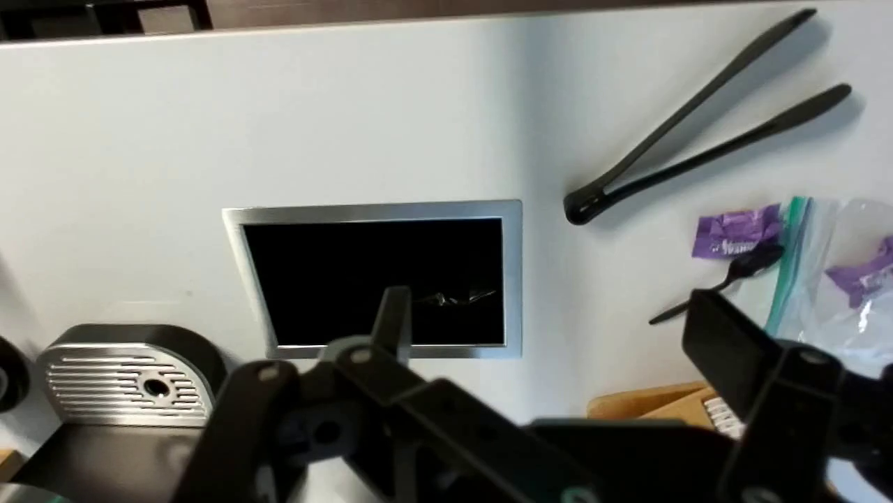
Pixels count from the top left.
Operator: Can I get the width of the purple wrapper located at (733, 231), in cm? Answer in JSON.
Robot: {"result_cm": 3.9}
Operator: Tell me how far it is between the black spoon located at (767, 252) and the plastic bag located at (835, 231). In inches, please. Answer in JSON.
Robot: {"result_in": 2.5}
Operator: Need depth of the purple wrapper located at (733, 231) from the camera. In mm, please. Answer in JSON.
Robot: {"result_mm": 450}
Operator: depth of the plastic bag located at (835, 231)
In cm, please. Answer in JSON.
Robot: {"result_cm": 45.7}
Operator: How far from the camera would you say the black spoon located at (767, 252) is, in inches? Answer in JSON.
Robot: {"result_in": 18.0}
